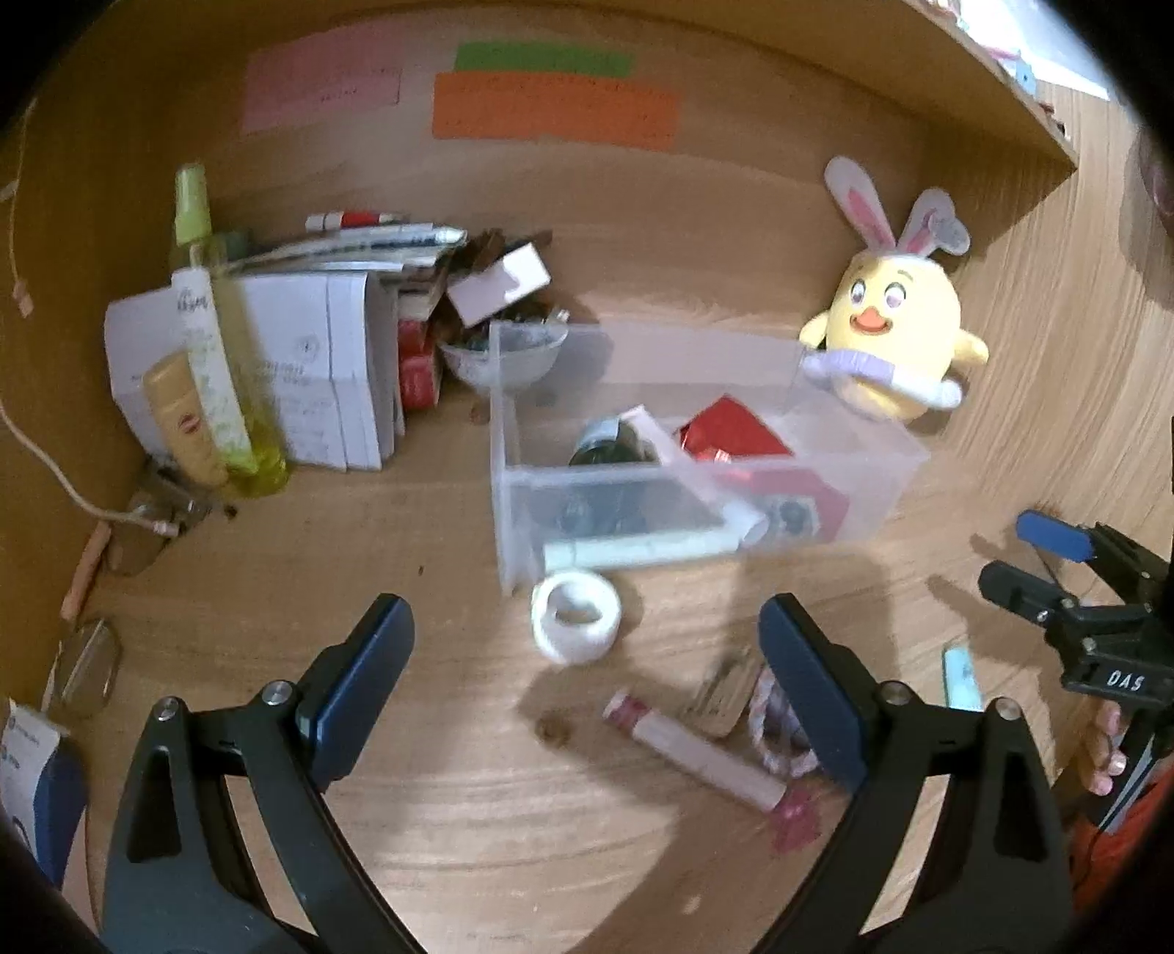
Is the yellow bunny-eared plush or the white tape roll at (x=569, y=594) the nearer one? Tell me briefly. the white tape roll
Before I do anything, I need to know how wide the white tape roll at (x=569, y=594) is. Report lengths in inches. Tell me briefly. Somewhere near 1.5 inches.
